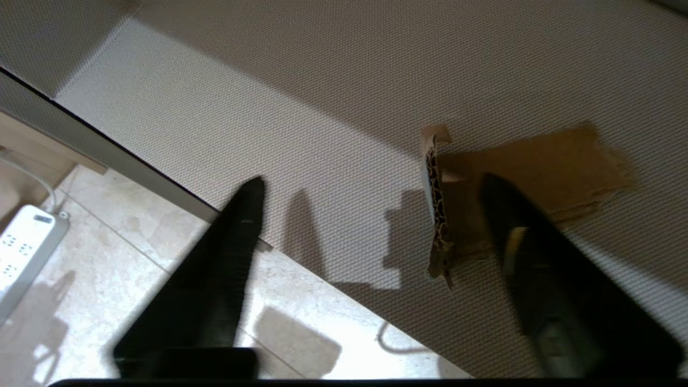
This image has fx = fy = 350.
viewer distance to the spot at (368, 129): 17.0 cm.
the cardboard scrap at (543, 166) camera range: 15.0 cm.
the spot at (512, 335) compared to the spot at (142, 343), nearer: The spot at (142, 343).
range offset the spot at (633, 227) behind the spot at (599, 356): 7.7 cm.
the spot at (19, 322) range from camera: 63.1 cm.
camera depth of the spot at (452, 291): 14.0 cm.
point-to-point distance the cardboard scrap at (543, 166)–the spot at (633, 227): 4.1 cm.
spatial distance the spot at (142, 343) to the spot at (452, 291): 11.1 cm.
